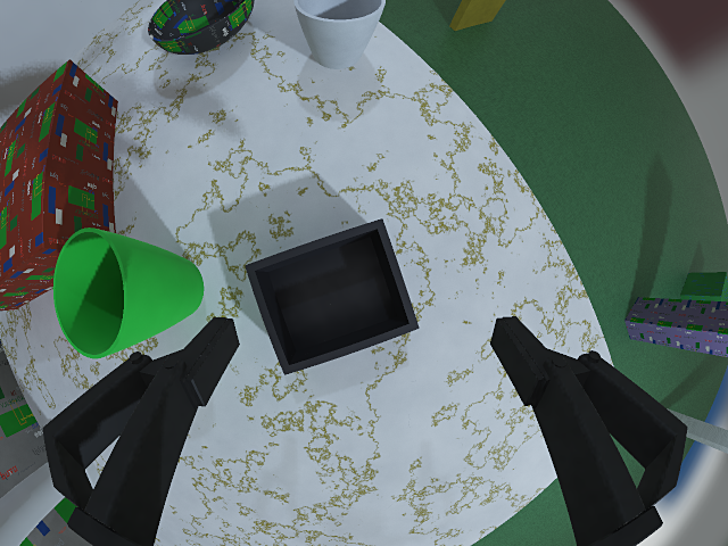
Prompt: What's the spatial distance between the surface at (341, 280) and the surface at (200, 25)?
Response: 33.6 cm

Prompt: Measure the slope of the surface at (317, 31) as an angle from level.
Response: 82°

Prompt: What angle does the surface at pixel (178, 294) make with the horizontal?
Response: 85°

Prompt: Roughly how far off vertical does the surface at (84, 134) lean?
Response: 0°

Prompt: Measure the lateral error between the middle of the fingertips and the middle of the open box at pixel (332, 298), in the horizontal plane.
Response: 1.4 cm

